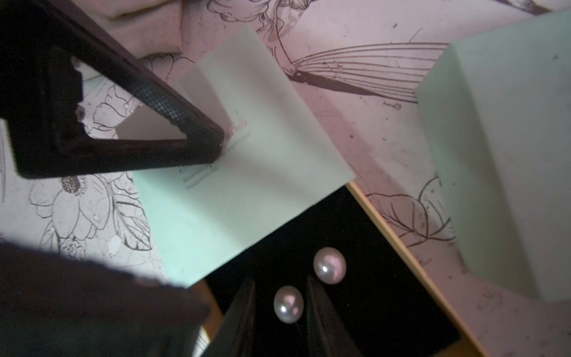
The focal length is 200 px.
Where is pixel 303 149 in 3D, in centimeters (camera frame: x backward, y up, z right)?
(-8.7, 1.0, 1.0)

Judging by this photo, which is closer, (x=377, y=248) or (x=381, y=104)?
(x=377, y=248)

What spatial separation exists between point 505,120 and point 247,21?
0.507 feet

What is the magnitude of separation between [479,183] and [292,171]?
0.241 feet

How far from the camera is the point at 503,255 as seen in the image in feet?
0.239

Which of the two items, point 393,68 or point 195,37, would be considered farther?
point 195,37

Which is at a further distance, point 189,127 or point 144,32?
point 144,32

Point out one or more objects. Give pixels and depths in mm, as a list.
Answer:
- open drawer [380, 235]: 89 mm
- mint-green jewelry box [247, 172]: 91 mm

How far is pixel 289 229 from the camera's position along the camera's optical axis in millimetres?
95

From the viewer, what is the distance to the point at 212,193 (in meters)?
0.093

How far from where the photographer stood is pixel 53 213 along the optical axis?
15.8cm

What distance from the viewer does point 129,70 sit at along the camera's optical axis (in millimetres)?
72

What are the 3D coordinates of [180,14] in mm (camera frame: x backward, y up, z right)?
(-157, 116, -78)

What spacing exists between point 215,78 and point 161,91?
1.26 inches

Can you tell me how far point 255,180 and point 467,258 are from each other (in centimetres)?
10.5

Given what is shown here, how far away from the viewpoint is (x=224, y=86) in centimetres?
10.0

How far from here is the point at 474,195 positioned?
0.082 metres

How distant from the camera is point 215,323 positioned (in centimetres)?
9.2
